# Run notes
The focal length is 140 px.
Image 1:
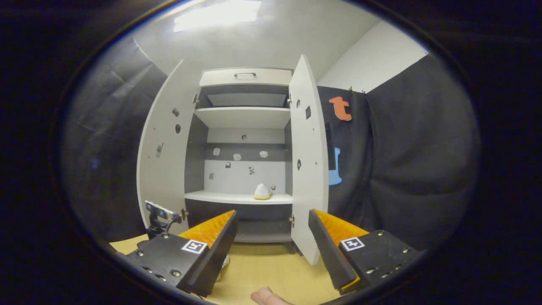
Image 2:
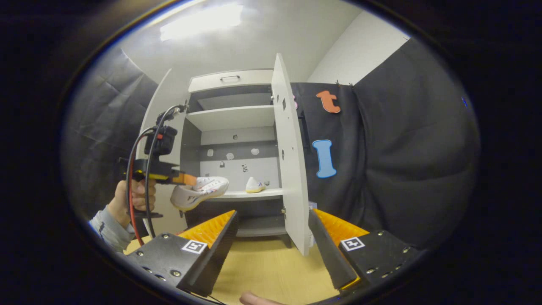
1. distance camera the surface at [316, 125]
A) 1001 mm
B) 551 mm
A
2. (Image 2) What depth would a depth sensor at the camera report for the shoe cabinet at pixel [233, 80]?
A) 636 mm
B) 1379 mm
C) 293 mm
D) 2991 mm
A
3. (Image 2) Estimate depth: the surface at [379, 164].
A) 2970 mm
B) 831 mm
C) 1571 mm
B
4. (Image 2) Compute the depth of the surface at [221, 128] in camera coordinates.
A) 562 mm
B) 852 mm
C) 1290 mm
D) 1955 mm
B
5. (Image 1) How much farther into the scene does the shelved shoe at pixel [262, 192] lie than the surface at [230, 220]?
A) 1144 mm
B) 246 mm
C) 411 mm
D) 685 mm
C
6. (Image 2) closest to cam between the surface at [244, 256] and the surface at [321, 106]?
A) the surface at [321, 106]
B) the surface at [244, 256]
B
